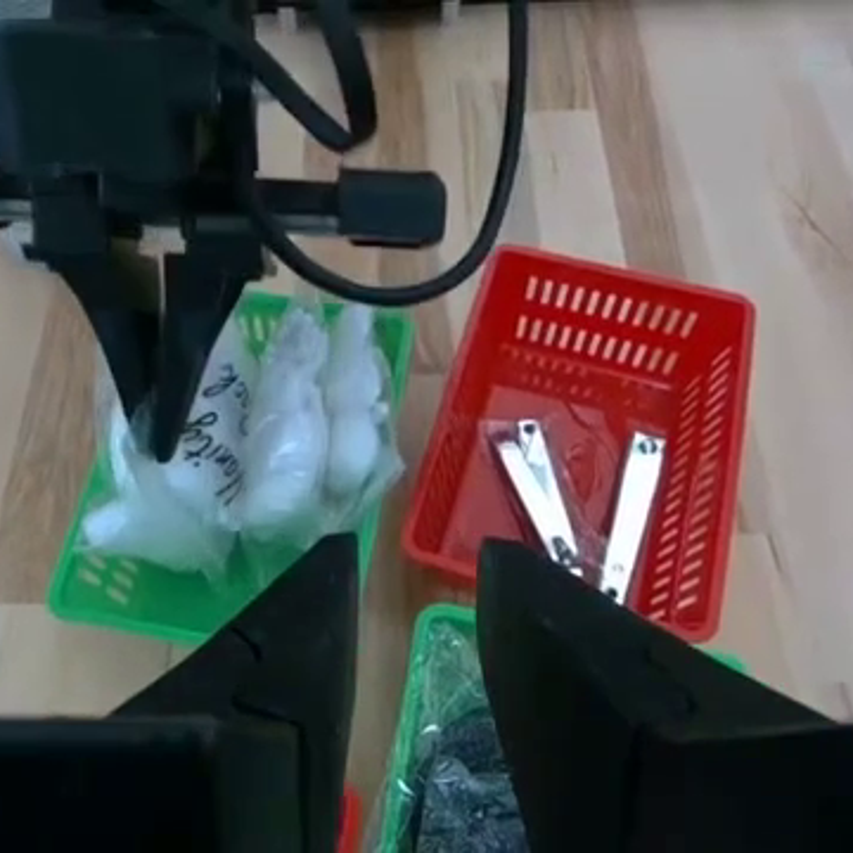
<question>To keep a napkin apart from the red basket at (605, 351), which side of the photo, right or left, should it be placed on?</question>
<answer>Left</answer>
<question>Suppose you trimmed away the left half of the picture. Would most of the green basket at (124, 593) remain?</question>
<answer>No</answer>
